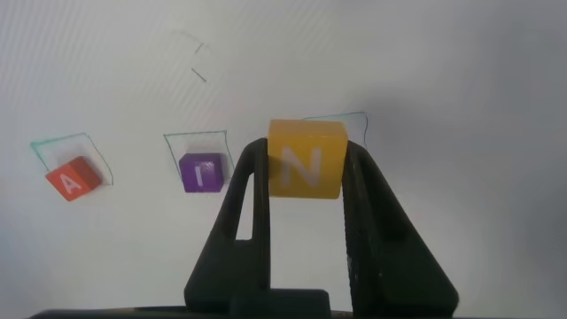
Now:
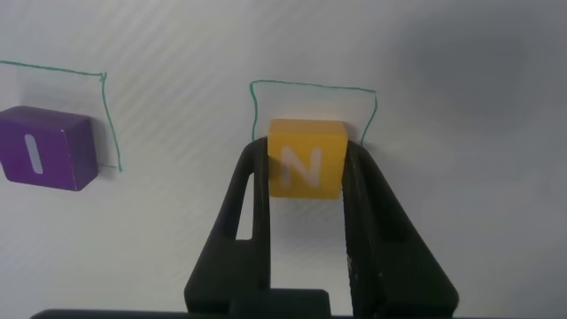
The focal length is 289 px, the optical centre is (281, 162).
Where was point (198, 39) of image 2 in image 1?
[271, 105]
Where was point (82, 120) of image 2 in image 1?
[218, 155]
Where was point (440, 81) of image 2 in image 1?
[399, 101]
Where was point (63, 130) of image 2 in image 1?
[213, 161]
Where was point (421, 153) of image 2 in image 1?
[400, 140]
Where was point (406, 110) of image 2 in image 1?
[384, 119]
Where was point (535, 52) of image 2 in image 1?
[445, 77]
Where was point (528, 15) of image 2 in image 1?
[434, 61]
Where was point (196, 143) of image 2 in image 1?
hidden
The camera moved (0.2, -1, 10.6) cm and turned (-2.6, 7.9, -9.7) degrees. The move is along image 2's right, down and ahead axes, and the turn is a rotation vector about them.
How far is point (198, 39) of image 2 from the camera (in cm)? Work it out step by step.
Match in image 1: (271, 105)
Lens distortion: small
With the camera's turn undone = (271, 105) rotated by (2.6, -7.9, 9.7) degrees = (242, 86)
Shift in y = 86 - 39 = 47 px
Pixels from centre = 86 - 162 = -76 px
Depth = (focal length * move down - pixels from centre * move ahead) / shift = (289 * (-1) - (-76) * 10.6) / 47 = (-289 - (-805.6)) / 47 = 516.6 / 47 = 11.0 cm
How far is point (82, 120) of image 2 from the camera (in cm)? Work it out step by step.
Match in image 1: (218, 155)
Lens distortion: small
With the camera's turn undone = (218, 155) rotated by (2.6, -7.9, 9.7) degrees = (178, 127)
Shift in x = 178 - 82 = 96 px
Pixels from centre = 178 - 281 = -103 px
Depth = (focal length * move right - pixels from centre * move ahead) / shift = (289 * 0.2 - (-103) * 10.6) / 96 = (57.8 - (-1091.8)) / 96 = 1149.6 / 96 = 12.0 cm
